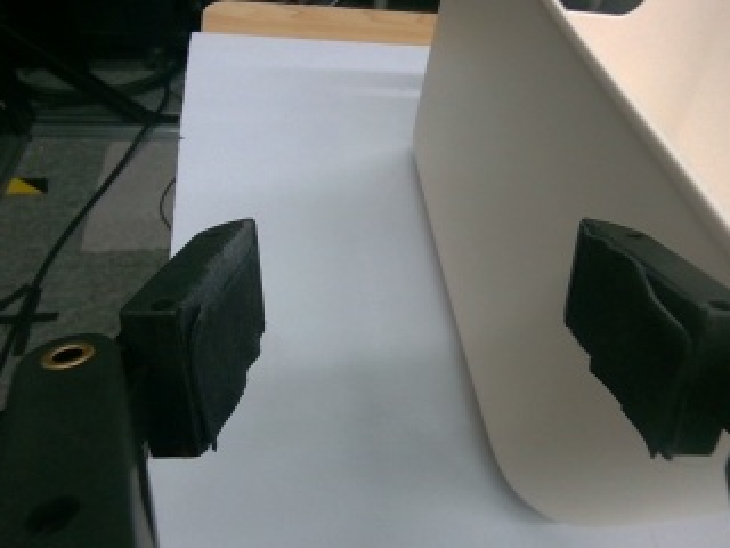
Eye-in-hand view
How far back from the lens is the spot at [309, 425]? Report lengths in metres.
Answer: 0.204 metres
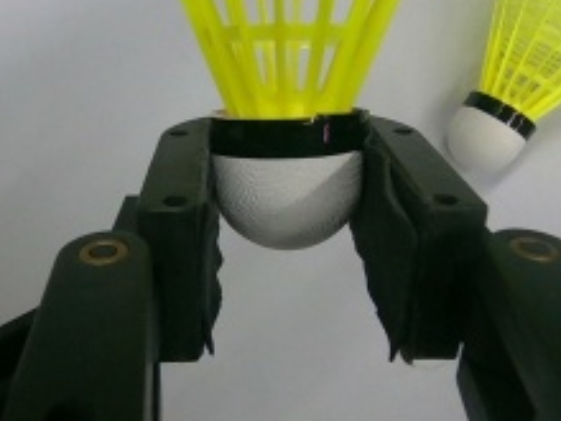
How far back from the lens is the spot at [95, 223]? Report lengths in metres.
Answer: 0.205 metres
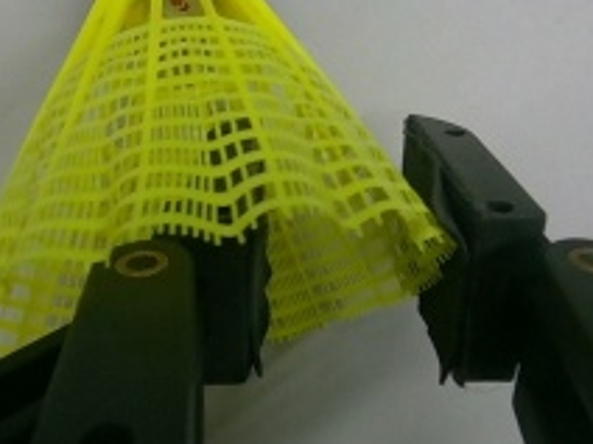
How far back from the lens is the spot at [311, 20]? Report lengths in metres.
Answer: 0.122 metres
